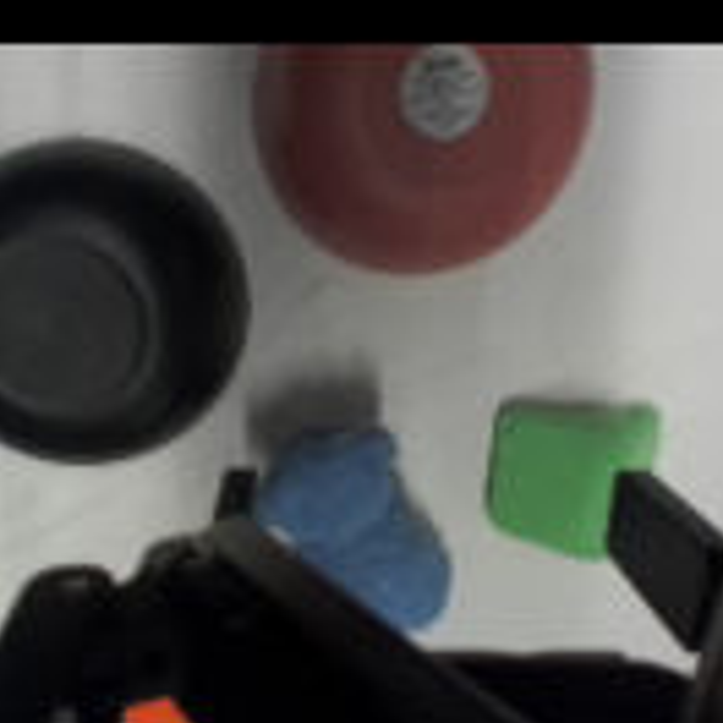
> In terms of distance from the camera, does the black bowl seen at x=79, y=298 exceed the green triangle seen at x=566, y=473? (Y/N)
N
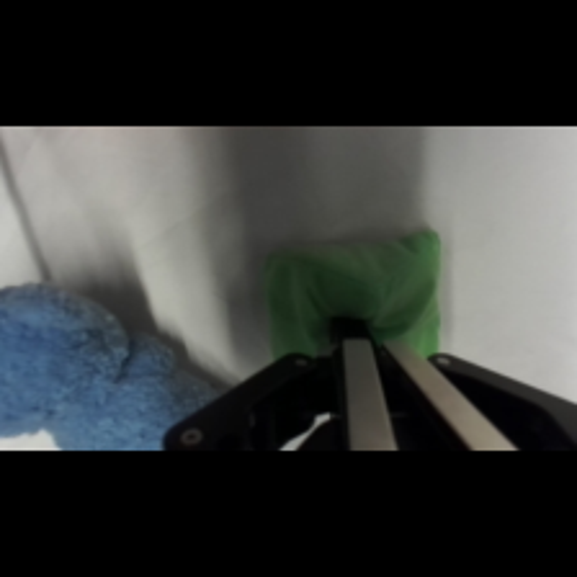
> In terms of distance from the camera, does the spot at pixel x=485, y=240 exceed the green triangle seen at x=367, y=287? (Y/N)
Y
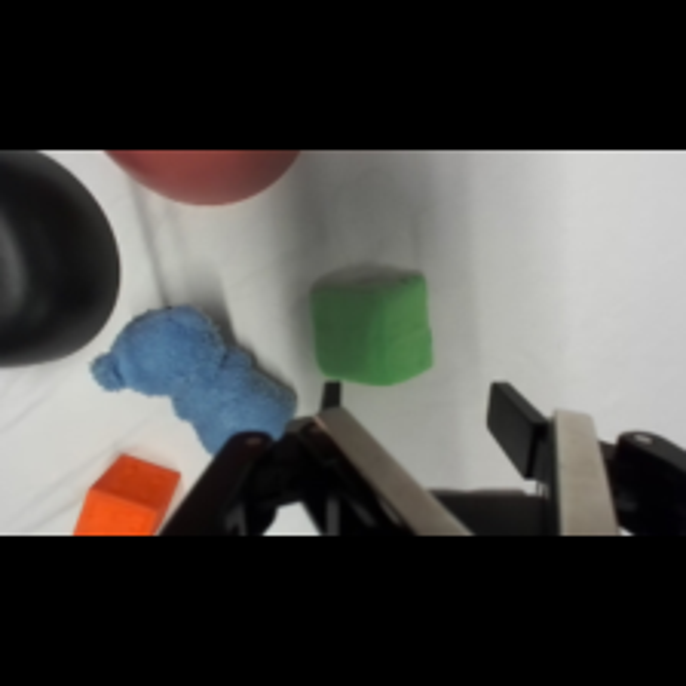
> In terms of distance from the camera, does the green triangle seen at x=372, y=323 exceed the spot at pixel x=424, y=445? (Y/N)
N
